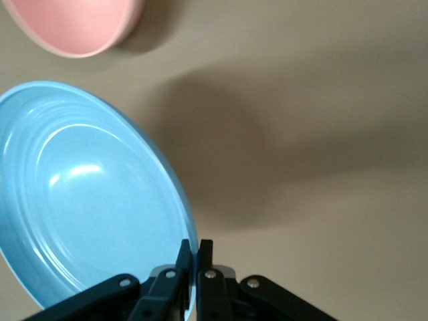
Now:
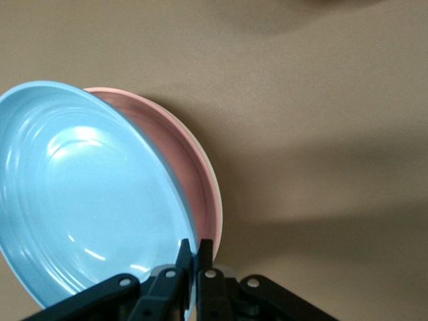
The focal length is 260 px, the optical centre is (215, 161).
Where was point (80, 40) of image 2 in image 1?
out of view
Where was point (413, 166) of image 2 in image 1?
[188, 147]
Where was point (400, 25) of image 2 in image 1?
[161, 65]
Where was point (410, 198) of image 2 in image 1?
[191, 165]
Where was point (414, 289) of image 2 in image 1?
[204, 213]
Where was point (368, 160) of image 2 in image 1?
[165, 145]
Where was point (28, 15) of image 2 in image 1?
out of view
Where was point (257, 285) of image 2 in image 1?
on the gripper
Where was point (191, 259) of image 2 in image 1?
on the gripper
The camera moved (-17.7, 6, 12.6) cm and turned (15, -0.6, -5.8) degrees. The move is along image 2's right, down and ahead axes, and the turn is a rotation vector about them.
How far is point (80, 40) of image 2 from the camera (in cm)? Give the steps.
In image 1: out of view, so can't triangulate
Depth ≈ 24.2 cm
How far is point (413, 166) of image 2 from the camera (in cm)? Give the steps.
In image 1: (188, 147)
Lens distortion: small
Corrected for the turn = (188, 147) rotated by (-15, 0.6, 5.8) degrees = (188, 213)
Parallax in x = 188 − 413 = -225 px
Pixels from centre = 188 − 215 = -27 px
Depth = (focal length × move right − pixels from centre × move ahead) / parallax = (260 × (-17.7) − (-27) × 12.6) / (-225) = (-4602 − (-340.2)) / (-225) = -4261.8 / (-225) = 18.9 cm
